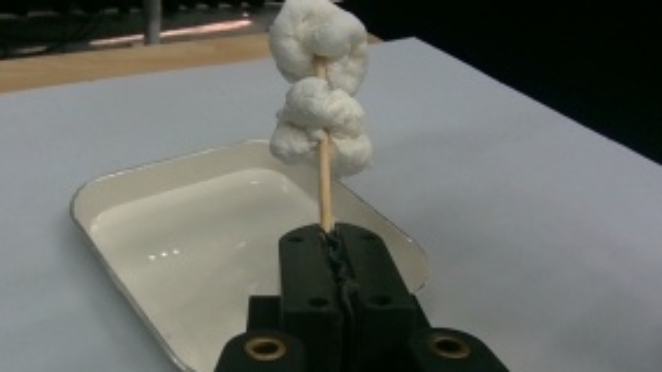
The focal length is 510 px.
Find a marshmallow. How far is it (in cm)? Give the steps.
Location: (314, 29)
Edge pixels: (270, 30), (365, 51)
Apparent size = √((365 - 270)² + (51 - 30)²) = 97 px
Physical size ≈ 2.1 cm
Distance = focal length × physical size / apparent size = 510 × 2.1 / 97 = 11.0 cm
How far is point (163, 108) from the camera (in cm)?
38.0
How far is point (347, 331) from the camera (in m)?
0.08
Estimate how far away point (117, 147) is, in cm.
33.2
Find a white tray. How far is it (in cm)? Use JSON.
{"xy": [184, 219], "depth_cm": 28.8}
